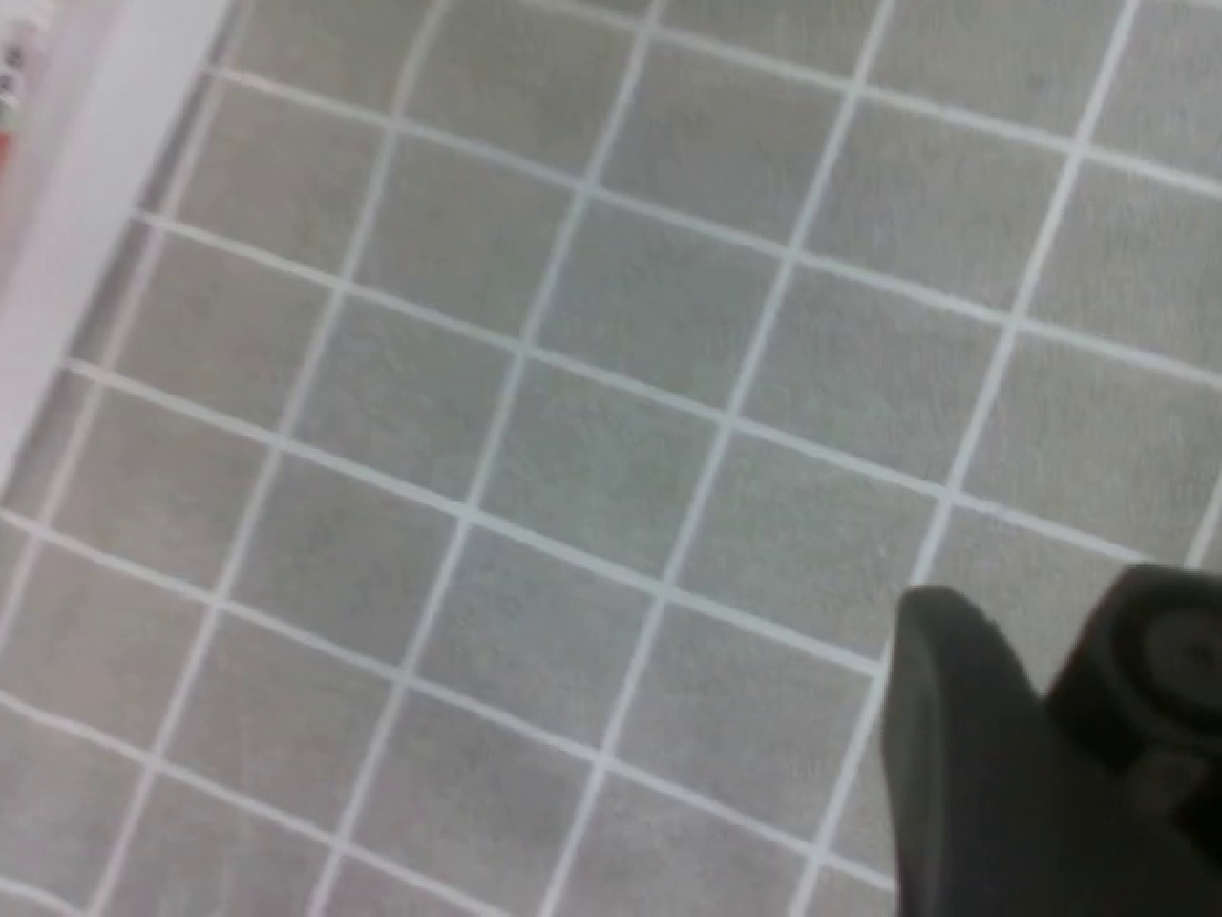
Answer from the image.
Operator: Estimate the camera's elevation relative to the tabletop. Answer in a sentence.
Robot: The camera is at 251 millimetres.
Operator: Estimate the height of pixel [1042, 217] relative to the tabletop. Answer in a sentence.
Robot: It's 0 millimetres up.
